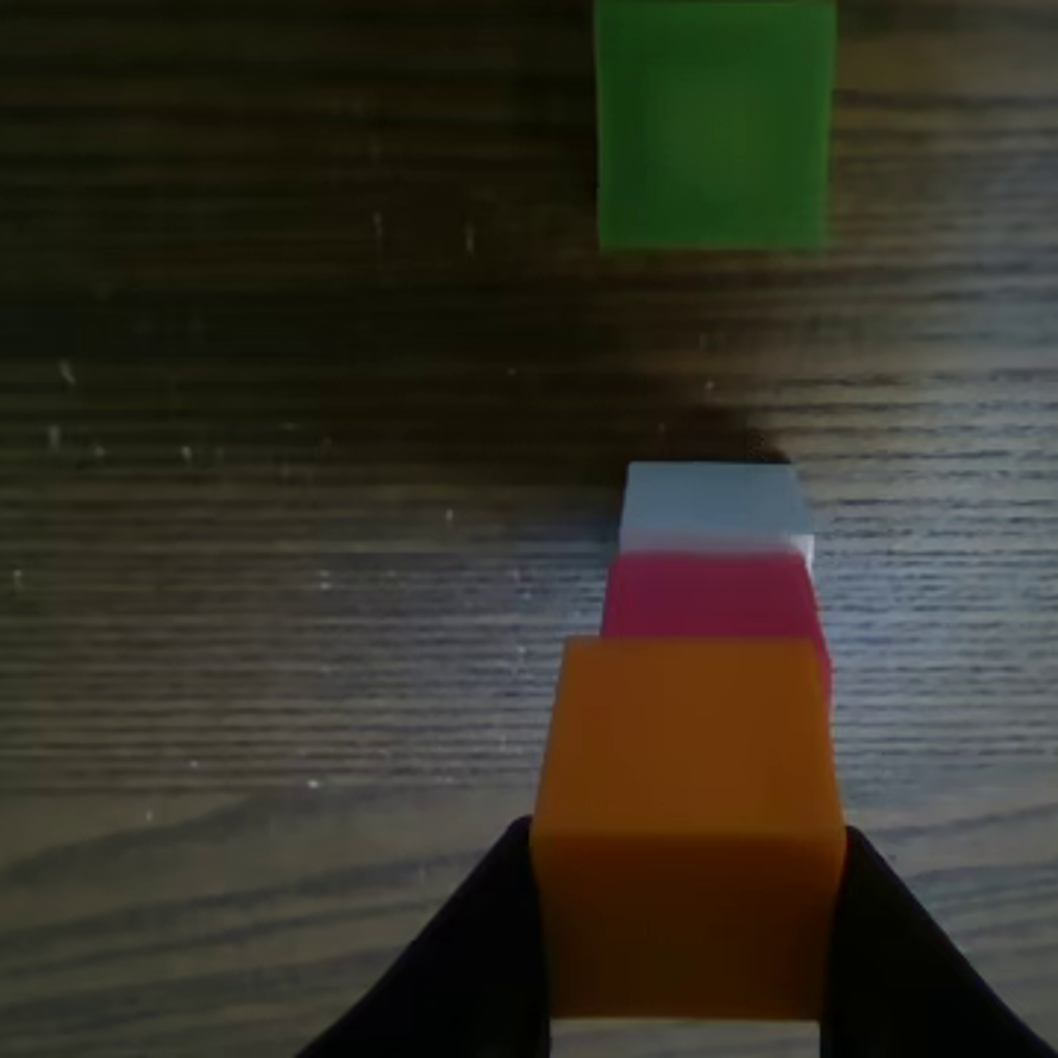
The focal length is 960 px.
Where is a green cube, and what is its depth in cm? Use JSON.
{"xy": [715, 119], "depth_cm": 10.3}
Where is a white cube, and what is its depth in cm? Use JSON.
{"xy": [715, 506], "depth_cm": 13.5}
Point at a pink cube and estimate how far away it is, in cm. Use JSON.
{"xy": [715, 598], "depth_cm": 11.5}
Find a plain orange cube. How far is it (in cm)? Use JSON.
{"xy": [692, 780], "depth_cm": 8.5}
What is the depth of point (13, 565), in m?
0.155
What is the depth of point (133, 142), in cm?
13.0
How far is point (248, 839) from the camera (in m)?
0.178
